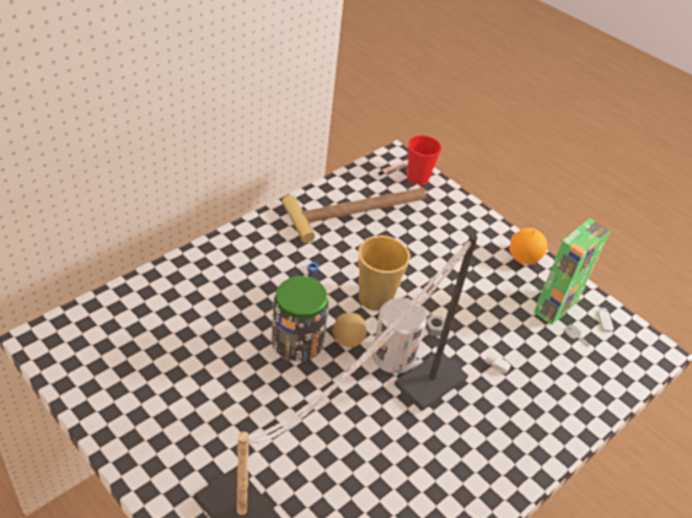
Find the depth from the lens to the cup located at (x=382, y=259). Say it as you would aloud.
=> One hundred forty-three centimetres.
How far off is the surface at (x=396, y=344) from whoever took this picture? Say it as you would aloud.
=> One hundred twenty-eight centimetres.
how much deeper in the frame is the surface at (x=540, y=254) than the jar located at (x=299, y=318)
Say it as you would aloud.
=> Twenty-six centimetres.
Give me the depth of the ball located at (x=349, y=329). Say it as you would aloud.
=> One hundred thirty-three centimetres.
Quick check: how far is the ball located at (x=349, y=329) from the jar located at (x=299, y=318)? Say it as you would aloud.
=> Eleven centimetres.
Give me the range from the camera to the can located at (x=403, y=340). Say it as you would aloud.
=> One hundred twenty-seven centimetres.
